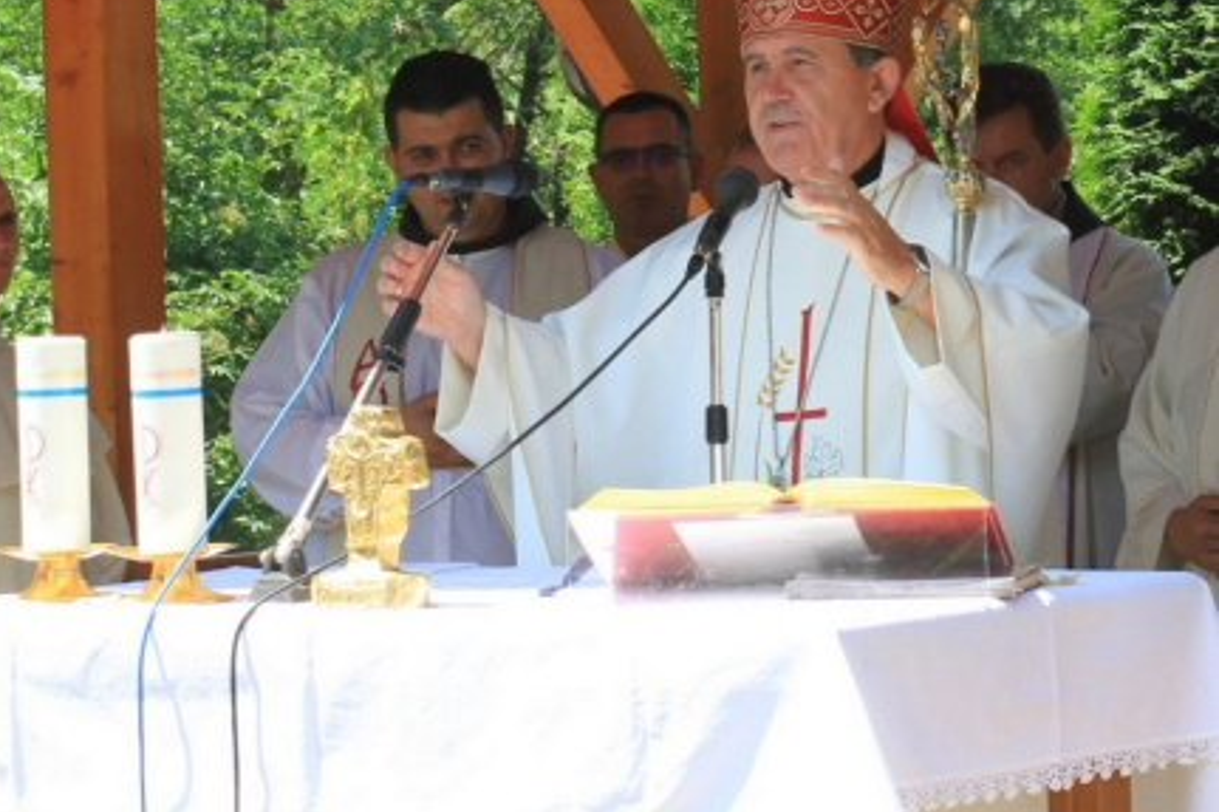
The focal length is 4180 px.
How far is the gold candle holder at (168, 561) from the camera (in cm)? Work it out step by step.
Edges: (109, 547), (233, 546)
Actual span across the view ≈ 16.3 cm
Span in pixels = √((233 − 109)² + (547 − 546)²) = 124 px
Depth = focal length × actual span / span in pixels = 4180 × 16.3 / 124 = 549.5 cm
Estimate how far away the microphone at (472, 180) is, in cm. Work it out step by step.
Edges: (406, 179), (537, 179)
Actual span across the view ≈ 17.2 cm
Span in pixels = 537 − 406 = 131 px
Depth = focal length × actual span / span in pixels = 4180 × 17.2 / 131 = 548.8 cm
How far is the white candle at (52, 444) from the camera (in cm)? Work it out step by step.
Edges: (50, 334), (56, 551)
Actual span across the view ≈ 28.7 cm
Span in pixels = √((56 − 50)² + (551 − 334)²) = 217 px
Depth = focal length × actual span / span in pixels = 4180 × 28.7 / 217 = 552.8 cm
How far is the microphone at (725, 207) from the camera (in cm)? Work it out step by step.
Edges: (737, 166), (702, 262)
Actual span across the view ≈ 13.8 cm
Span in pixels = √((737 − 702)² + (262 − 166)²) = 102 px
Depth = focal length × actual span / span in pixels = 4180 × 13.8 / 102 = 565.5 cm
